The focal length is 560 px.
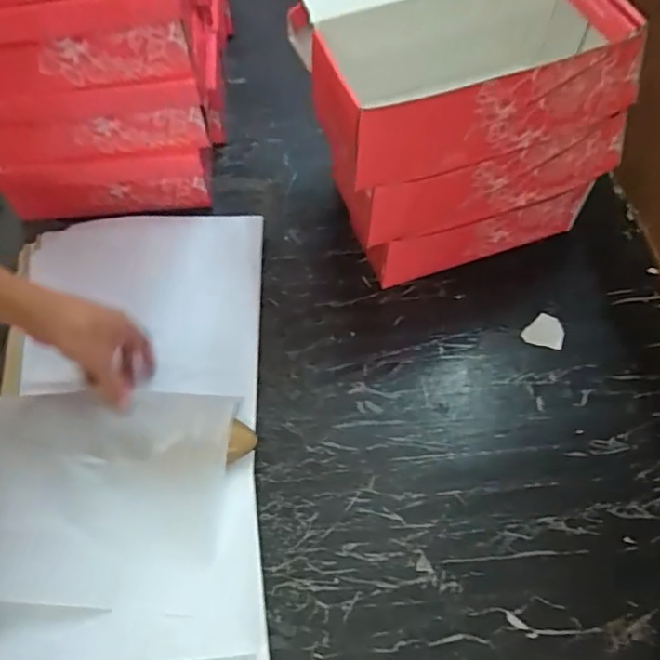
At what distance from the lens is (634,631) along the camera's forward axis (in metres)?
0.55

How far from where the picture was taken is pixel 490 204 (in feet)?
2.28

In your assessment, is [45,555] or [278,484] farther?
[278,484]

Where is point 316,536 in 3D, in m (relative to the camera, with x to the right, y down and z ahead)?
(-0.015, 0.234, 0.603)

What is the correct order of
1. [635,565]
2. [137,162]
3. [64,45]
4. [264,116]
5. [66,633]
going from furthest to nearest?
1. [264,116]
2. [137,162]
3. [64,45]
4. [635,565]
5. [66,633]

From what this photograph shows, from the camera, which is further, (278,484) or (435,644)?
(278,484)

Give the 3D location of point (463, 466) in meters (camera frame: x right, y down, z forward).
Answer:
(0.156, 0.163, 0.645)

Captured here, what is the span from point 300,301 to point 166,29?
1.092 feet

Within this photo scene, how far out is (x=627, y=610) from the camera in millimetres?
557

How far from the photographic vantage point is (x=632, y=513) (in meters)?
0.61

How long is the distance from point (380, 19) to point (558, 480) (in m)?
0.52

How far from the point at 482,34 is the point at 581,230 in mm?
319

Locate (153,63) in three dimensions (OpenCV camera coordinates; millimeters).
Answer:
(-201, -294, 691)

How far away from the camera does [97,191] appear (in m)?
0.83

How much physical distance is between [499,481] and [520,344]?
0.612 feet

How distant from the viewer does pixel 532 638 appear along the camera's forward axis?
54.5 cm

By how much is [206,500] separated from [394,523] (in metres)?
0.21

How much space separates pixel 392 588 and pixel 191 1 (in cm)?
75.1

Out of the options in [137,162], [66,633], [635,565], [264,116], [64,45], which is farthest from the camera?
[264,116]

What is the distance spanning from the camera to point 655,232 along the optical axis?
828mm

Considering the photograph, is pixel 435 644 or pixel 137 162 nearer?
pixel 435 644

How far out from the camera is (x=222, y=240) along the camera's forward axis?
2.678ft

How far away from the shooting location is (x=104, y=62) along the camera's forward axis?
682mm
